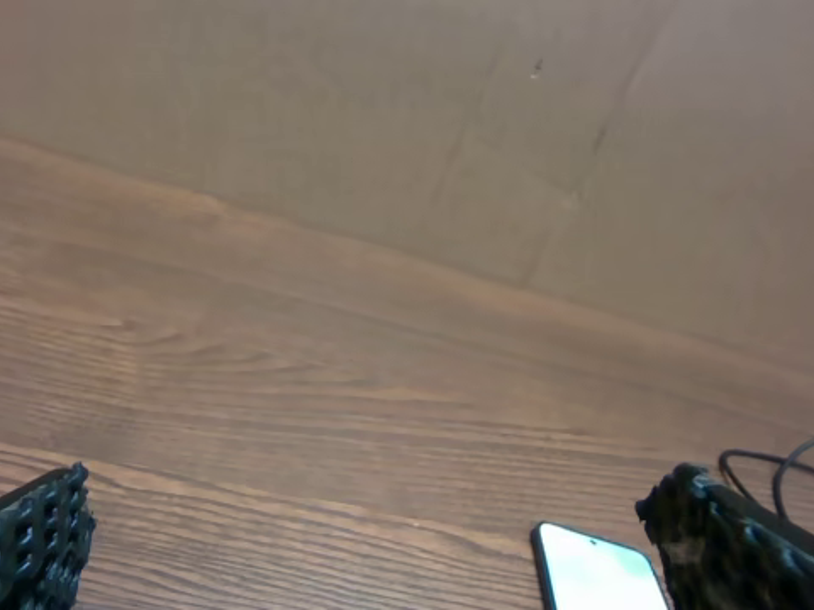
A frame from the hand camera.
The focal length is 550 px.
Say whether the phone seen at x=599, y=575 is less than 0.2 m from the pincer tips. no
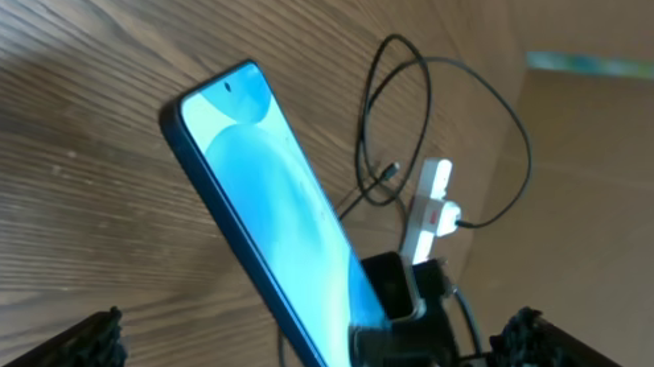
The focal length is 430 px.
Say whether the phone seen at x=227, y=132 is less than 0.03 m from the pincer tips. no
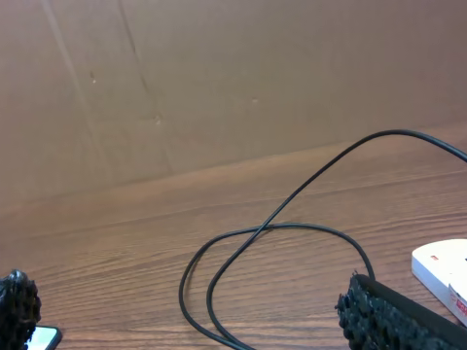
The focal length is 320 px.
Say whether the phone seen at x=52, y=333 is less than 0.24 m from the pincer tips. no
